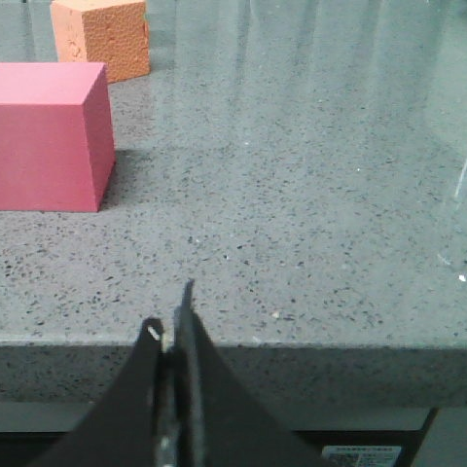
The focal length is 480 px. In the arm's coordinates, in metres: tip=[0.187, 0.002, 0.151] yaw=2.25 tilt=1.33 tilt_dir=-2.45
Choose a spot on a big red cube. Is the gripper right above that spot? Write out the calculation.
Big red cube: at (35, 124)
Going straight down, the gripper lands at: (186, 461)
Error right in the image ~ -0.063 m
Error up in the image ~ 0.134 m
Image right, in the arm's axes = (cos(yaw), sin(yaw)) = (cos(2.25), sin(2.25)) = (-0.628, 0.778)
Image up, in the arm's axes = (-sin(yaw), cos(yaw)) = (-0.778, -0.628)
Move = error right * image right + error up * image up = -0.063 * (-0.628, 0.778) + 0.134 * (-0.778, -0.628) = (-0.065, -0.133) m
Target = tip + move = (0.187, 0.002) + (-0.065, -0.133) = (0.122, -0.131) m
Length of the move = sqrt((-0.065)**2 + (-0.133)**2) = 0.148 m
Lined up (within 0.02 m)? 0.148 >= 0.02, so no
